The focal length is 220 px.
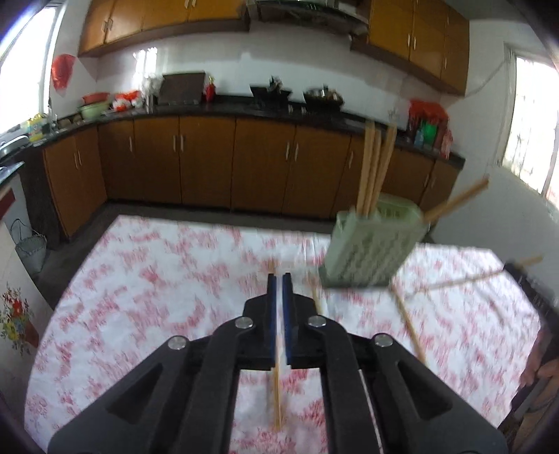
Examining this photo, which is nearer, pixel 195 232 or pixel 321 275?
pixel 321 275

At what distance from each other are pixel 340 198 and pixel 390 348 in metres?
1.550

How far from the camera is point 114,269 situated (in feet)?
0.892

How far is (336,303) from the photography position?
0.998ft

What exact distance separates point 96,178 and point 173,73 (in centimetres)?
108.9

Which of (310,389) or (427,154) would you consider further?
(427,154)

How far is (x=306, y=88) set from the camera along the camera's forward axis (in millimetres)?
1538

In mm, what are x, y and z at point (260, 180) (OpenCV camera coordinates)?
(-117, -322, 1427)

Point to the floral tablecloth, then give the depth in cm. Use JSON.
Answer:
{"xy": [157, 297], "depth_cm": 25.7}

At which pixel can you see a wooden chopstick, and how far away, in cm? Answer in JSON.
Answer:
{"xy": [277, 391], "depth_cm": 18.6}

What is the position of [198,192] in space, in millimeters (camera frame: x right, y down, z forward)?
(-567, -254, 1452)

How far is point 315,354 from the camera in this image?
0.066 meters

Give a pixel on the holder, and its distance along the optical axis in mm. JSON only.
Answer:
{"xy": [370, 244], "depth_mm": 267}

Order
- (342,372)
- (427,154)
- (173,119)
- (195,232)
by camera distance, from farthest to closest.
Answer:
1. (427,154)
2. (173,119)
3. (195,232)
4. (342,372)

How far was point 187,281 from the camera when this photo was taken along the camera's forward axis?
0.963 ft

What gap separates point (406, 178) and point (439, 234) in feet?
2.484

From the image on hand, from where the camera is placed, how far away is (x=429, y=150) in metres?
1.425

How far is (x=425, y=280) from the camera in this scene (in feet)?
1.201

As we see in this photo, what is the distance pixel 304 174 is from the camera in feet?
4.647

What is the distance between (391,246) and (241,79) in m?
1.808
